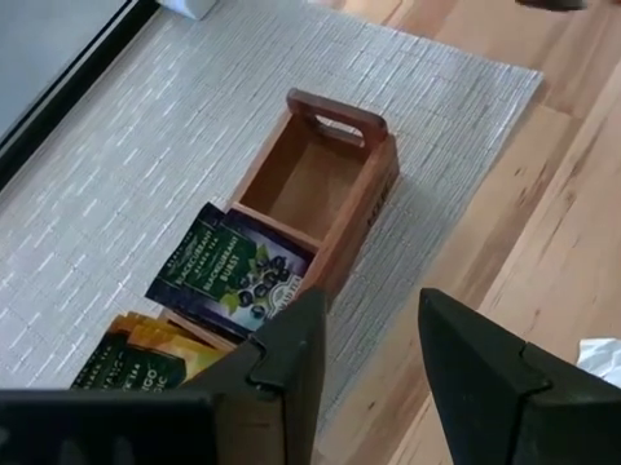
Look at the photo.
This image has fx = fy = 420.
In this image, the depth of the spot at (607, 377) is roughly 8.6 in.
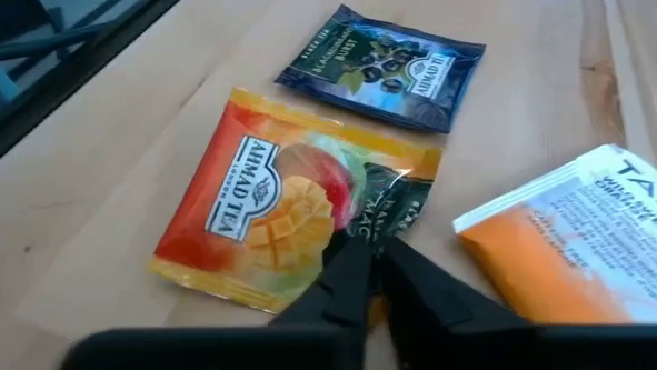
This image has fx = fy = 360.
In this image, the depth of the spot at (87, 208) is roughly 3.8 in.
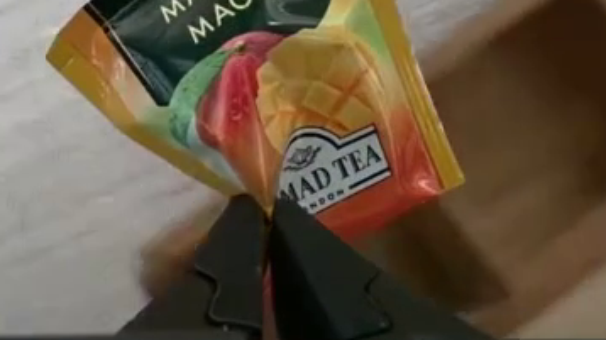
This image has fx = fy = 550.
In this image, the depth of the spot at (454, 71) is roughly 8.4 in.
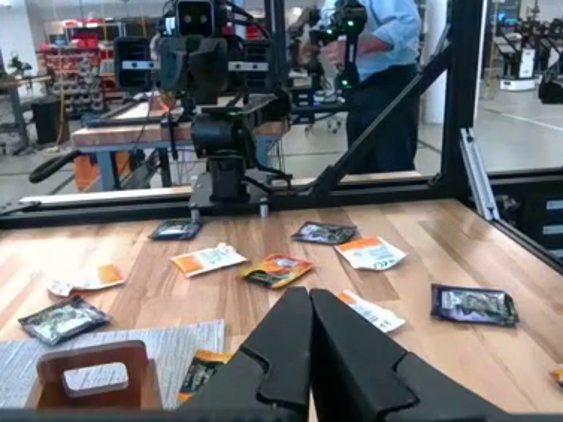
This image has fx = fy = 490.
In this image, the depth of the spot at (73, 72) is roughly 157.8 in.
